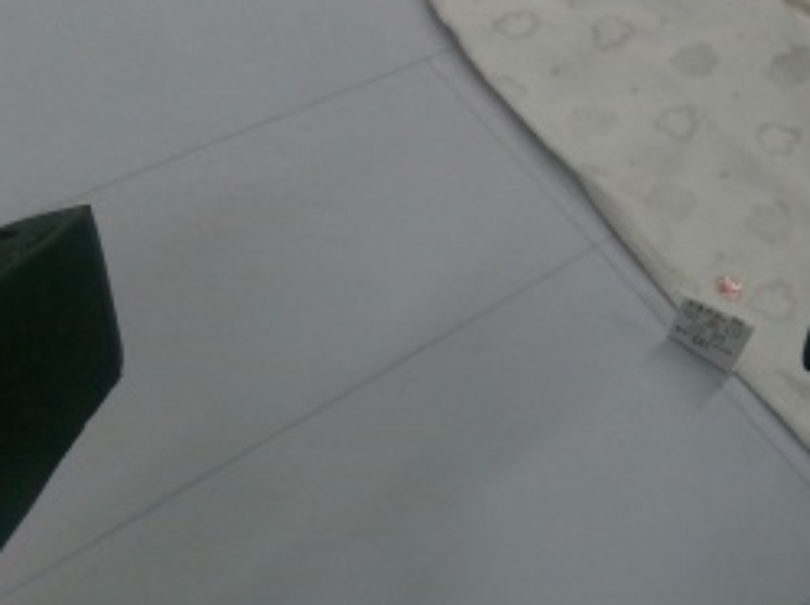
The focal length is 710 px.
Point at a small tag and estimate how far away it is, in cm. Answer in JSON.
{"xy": [714, 333], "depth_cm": 19.2}
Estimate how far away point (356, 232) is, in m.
0.210
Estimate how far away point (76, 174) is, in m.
0.208
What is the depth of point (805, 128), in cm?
24.9
